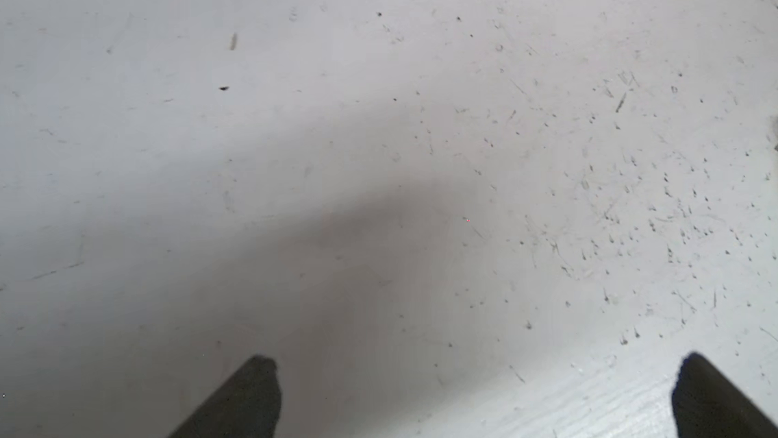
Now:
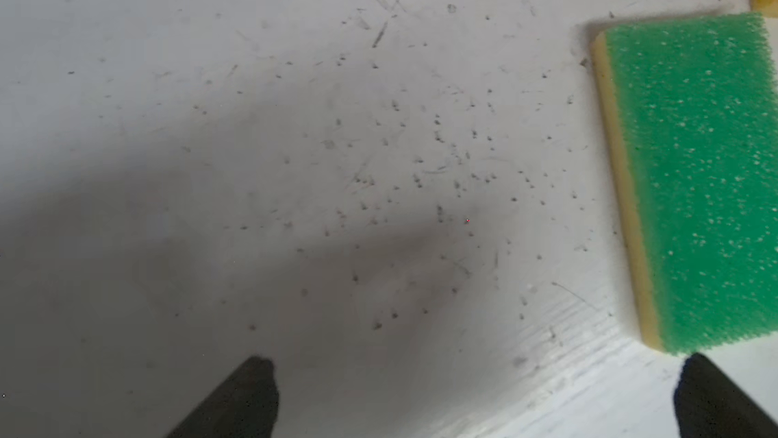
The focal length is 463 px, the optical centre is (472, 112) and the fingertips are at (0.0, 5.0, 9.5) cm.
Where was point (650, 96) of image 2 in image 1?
out of view
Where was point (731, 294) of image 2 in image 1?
out of view
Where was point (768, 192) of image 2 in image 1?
out of view
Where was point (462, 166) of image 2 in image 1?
[686, 219]
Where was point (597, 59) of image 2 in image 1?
out of view
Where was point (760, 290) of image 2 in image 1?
out of view
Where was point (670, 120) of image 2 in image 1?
out of view
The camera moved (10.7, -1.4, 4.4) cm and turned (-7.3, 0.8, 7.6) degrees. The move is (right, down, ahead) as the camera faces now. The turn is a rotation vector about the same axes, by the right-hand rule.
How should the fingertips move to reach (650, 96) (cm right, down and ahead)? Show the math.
In image 1: out of view, so can't triangulate
Depth by eye ~ 17.7 cm
Right of the camera = (x - centre x) * depth / focal length = (650 - 472) * 17.7 / 463 = 6.8 cm
Down from the camera = (y - centre y) * depth / focal length = (96 - 112) * 17.7 / 463 = -0.6 cm
From the fingertips = (right, down, depth) - fingertips = (6.8, -0.6, 17.7) - (0.0, 5.0, 9.5) = (6.8, -5.6, 8.2) cm
Between the fingers? no
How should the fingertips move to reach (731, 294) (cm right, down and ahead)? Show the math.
In image 1: out of view, so can't triangulate
Depth by eye ~ 16.4 cm
Right of the camera ~ 9.2 cm
Down from the camera ~ 6.0 cm
From the fingertips = (right, down, depth) - fingertips = (9.2, 6.0, 16.4) - (0.0, 5.0, 9.5) = (9.2, 1.0, 6.9) cm
Between the fingers? no
